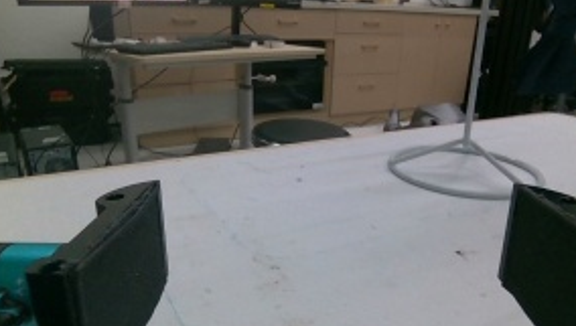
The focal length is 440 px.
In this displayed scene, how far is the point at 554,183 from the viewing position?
15.70 inches

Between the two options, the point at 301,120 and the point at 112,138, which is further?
the point at 112,138

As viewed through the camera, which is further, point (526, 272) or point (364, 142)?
point (364, 142)

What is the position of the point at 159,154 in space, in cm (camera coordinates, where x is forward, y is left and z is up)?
(251.3, 73.3, 4.4)

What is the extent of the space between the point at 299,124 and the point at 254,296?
129.4 cm

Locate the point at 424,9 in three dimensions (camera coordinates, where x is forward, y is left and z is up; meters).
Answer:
(2.810, -0.859, 0.966)

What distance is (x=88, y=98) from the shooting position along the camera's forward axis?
96.70 inches

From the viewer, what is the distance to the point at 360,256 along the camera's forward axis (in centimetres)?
26.7

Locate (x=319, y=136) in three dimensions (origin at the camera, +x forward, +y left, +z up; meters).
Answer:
(1.361, -0.096, 0.080)

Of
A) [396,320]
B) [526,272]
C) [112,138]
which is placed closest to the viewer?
[526,272]

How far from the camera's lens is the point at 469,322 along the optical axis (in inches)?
8.25

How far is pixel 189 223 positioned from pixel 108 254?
23.6cm

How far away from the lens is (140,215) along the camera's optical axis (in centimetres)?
8.6

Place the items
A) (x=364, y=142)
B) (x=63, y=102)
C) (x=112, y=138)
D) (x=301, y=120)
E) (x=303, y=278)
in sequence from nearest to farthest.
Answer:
1. (x=303, y=278)
2. (x=364, y=142)
3. (x=301, y=120)
4. (x=63, y=102)
5. (x=112, y=138)

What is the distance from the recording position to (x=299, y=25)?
243.4 cm

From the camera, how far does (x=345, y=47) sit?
102.81 inches

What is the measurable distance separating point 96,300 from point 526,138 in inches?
22.90

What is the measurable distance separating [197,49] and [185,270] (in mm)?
1402

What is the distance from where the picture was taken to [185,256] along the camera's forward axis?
263 mm

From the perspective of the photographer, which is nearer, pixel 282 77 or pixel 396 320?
pixel 396 320

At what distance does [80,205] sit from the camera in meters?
0.329

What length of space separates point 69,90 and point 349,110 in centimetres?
160.6

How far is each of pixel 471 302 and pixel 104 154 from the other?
249.2 centimetres
